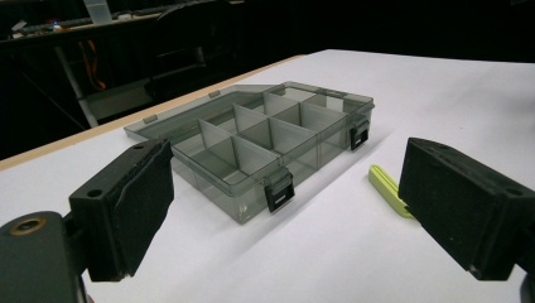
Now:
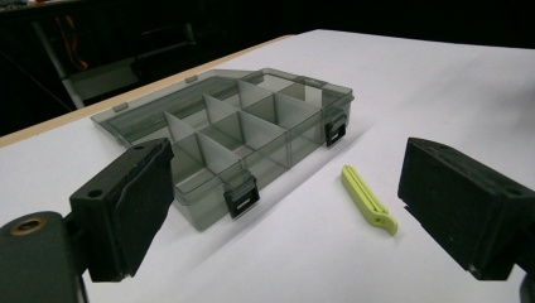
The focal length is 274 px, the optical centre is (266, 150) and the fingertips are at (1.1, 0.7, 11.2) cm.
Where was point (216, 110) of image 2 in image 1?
[245, 118]
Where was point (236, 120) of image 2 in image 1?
[266, 126]
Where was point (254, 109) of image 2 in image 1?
[281, 116]
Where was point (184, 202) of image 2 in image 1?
[230, 194]
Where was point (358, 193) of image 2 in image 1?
[388, 188]
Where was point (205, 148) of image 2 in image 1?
[239, 150]
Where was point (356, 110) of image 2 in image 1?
[375, 119]
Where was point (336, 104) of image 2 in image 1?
[358, 111]
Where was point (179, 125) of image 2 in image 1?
[214, 131]
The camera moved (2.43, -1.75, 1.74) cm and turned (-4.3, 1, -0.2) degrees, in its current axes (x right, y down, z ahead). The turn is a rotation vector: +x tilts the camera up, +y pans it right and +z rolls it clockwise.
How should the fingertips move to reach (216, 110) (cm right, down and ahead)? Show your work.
Same point in image 1: (245, 118)
Lens distortion: small
With the camera's turn undone = (245, 118) rotated by (4.3, -1, 0.2) degrees = (240, 97)
Shift in x = 240 - 216 = 24 px
Pixels from centre = 240 - 266 = -26 px
Depth = (focal length × move right - pixels from centre × move ahead) / shift = (274 × 2.43 - (-26) × 1.74) / 24 = (665.82 - (-45.24)) / 24 = 711.06 / 24 = 29.6 cm
Right of the camera = (x - centre x) × depth / focal length = (216 - 266) × 29.6 / 274 = -5.4 cm
Down from the camera = (y - centre y) × depth / focal length = (110 - 150) × 29.6 / 274 = -4.3 cm
Offset = (right, down, depth) - fingertips = (-5.4, -4.3, 29.6) - (1.1, 0.7, 11.2) = (-6.5, -5.0, 18.4) cm
If I closed now, would that point be between the fingertips? no
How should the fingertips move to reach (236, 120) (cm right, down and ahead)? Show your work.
Same point in image 1: (266, 126)
Lens distortion: small
With the camera's turn undone = (266, 126) rotated by (4.3, -1, 0.2) degrees = (261, 105)
Shift in x = 261 - 236 = 25 px
Pixels from centre = 261 - 266 = -5 px
Depth = (focal length × move right - pixels from centre × move ahead) / shift = (274 × 2.43 - (-5) × 1.74) / 25 = (665.82 - (-8.7)) / 25 = 674.52 / 25 = 27.0 cm
Right of the camera = (x - centre x) × depth / focal length = (236 - 266) × 27.0 / 274 = -3.0 cm
Down from the camera = (y - centre y) × depth / focal length = (120 - 150) × 27.0 / 274 = -3.0 cm
Offset = (right, down, depth) - fingertips = (-3.0, -3.0, 27.0) - (1.1, 0.7, 11.2) = (-4.1, -3.7, 15.8) cm
If I closed now, would that point be between the fingertips? no
